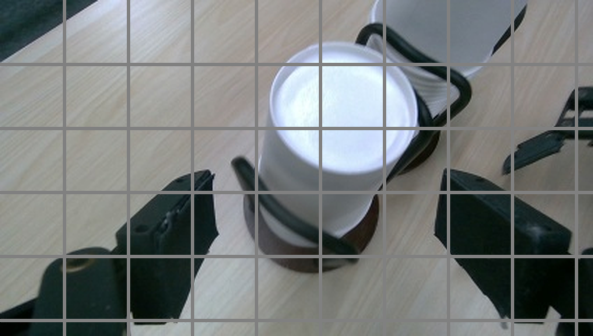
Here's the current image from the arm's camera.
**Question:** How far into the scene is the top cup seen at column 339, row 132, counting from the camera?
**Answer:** Maybe 11.4 centimeters.

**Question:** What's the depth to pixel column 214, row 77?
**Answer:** 28.6 centimeters from the camera.

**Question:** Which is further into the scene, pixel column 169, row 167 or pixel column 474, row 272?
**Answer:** Pixel column 169, row 167.

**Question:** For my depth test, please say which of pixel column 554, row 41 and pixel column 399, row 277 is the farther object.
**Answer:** The farther one is pixel column 554, row 41.

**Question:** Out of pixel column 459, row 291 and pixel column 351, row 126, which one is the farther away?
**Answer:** Pixel column 459, row 291 is deeper.

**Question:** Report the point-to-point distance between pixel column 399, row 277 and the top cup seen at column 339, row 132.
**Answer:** Approximately 17.0 centimeters.

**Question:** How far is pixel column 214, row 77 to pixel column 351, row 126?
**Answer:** I'd say 20.9 centimeters.

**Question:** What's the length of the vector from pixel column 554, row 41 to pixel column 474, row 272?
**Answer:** Approximately 38.9 centimeters.

